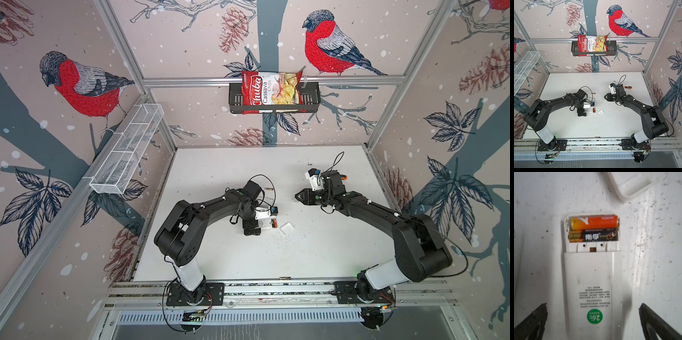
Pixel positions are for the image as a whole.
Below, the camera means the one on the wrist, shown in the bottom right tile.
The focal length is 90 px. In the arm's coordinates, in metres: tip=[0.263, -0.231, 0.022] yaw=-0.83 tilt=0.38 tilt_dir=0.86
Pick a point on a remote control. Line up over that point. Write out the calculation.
Remote control: pixel (591, 285)
Where the gripper would land: (591, 308)
Error right in the image ≈ 0.000 m
Error up in the image ≈ 0.024 m
Image right, in the arm's axes = (cos(yaw), sin(yaw)) = (cos(-0.83), sin(-0.83)) = (0.675, -0.738)
Image up, in the arm's axes = (-sin(yaw), cos(yaw)) = (0.738, 0.675)
Move = error right × image right + error up × image up = 0.000 × (0.675, -0.738) + 0.024 × (0.738, 0.675) = (0.018, 0.016) m
Goal = tip + move = (0.263, -0.231) + (0.018, 0.016) = (0.281, -0.215) m
Length of the move = √(0.018² + 0.016²) = 0.024 m
Lined up before moving (within 0.02 m)? 0.024 ≥ 0.02, so no
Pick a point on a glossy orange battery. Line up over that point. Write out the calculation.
Glossy orange battery: pixel (593, 222)
Where the gripper would land: (591, 308)
Error right in the image ≈ 0.003 m
Error up in the image ≈ 0.077 m
Image right, in the arm's axes = (cos(yaw), sin(yaw)) = (cos(-0.83), sin(-0.83)) = (0.675, -0.738)
Image up, in the arm's axes = (-sin(yaw), cos(yaw)) = (0.738, 0.675)
Move = error right × image right + error up × image up = 0.003 × (0.675, -0.738) + 0.077 × (0.738, 0.675) = (0.059, 0.050) m
Goal = tip + move = (0.263, -0.231) + (0.059, 0.050) = (0.322, -0.181) m
Length of the move = √(0.059² + 0.050²) = 0.077 m
Lined up before moving (within 0.02 m)? 0.077 ≥ 0.02, so no
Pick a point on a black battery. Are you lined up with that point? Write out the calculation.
Black battery: pixel (593, 237)
Where the gripper would land: (591, 308)
Error right in the image ≈ 0.003 m
Error up in the image ≈ 0.065 m
Image right, in the arm's axes = (cos(yaw), sin(yaw)) = (cos(-0.83), sin(-0.83)) = (0.675, -0.738)
Image up, in the arm's axes = (-sin(yaw), cos(yaw)) = (0.738, 0.675)
Move = error right × image right + error up × image up = 0.003 × (0.675, -0.738) + 0.065 × (0.738, 0.675) = (0.050, 0.042) m
Goal = tip + move = (0.263, -0.231) + (0.050, 0.042) = (0.313, -0.189) m
Length of the move = √(0.050² + 0.042²) = 0.065 m
Lined up (within 0.02 m)? 0.065 ≥ 0.02, so no
